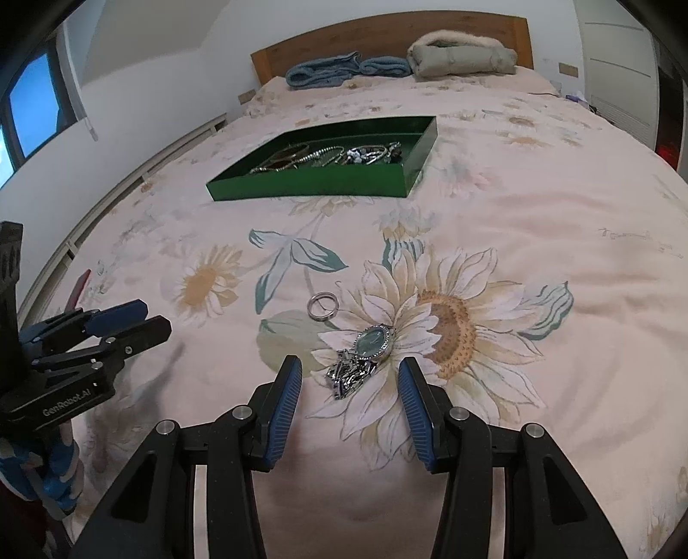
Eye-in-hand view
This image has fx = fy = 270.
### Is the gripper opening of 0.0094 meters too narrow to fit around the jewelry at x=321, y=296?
Yes

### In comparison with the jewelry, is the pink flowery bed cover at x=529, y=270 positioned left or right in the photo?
Right

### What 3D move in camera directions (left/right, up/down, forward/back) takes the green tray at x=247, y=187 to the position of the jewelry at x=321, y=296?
0.113 meters right / 0.138 meters down / 0.129 meters back

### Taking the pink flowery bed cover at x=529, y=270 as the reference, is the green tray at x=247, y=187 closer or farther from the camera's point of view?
Farther

